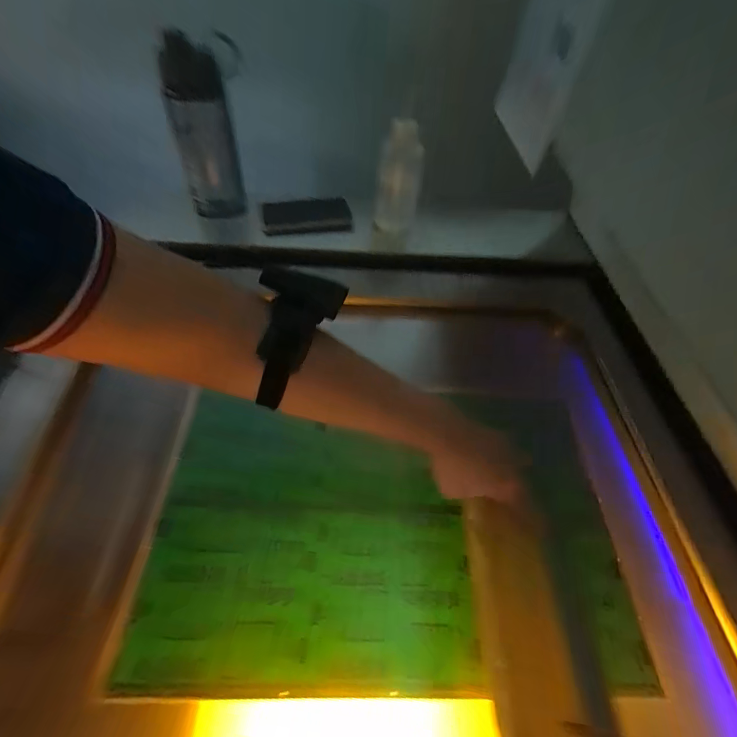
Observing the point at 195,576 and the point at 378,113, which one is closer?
the point at 195,576

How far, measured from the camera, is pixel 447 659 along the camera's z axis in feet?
1.217

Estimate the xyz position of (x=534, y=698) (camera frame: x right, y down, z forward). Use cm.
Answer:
(14.6, 28.9, 34.1)

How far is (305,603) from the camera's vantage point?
1.283ft

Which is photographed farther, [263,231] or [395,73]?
[263,231]

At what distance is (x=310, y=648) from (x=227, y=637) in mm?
79

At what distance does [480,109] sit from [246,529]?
59.3 centimetres

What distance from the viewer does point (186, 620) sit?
37.3 centimetres

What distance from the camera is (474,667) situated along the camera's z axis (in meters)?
0.366

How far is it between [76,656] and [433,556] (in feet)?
1.808

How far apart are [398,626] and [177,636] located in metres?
0.210

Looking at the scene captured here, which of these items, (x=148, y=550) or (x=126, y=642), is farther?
(x=148, y=550)

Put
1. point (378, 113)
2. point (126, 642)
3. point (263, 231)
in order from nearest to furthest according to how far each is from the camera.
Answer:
point (126, 642), point (378, 113), point (263, 231)

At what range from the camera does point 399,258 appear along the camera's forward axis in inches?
25.59

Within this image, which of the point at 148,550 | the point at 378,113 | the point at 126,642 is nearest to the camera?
the point at 126,642

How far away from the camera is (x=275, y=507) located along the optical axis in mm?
450

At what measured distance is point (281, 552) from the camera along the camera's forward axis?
1.376 feet

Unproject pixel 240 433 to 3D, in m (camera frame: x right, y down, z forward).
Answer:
(-0.163, 0.082, 0.496)

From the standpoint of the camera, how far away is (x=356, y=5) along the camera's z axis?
1.149 feet

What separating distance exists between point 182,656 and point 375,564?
0.639 ft

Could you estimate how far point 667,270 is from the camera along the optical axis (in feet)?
1.977

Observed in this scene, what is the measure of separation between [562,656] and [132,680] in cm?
38.3

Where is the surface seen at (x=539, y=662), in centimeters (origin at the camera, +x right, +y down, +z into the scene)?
(15.6, 26.8, 35.4)
